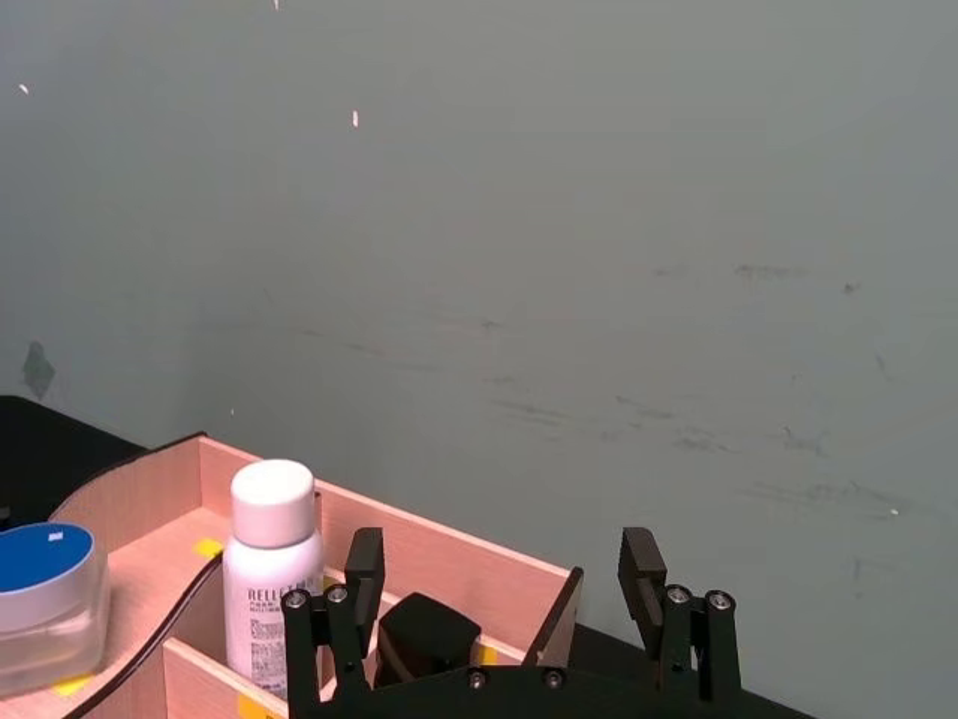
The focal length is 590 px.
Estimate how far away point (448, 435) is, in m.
0.49
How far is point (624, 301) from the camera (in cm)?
39.7
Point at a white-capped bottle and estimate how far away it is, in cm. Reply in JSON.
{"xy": [274, 547], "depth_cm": 25.4}
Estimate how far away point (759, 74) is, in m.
0.33
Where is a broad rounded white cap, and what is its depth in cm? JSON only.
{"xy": [274, 508], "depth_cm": 24.9}
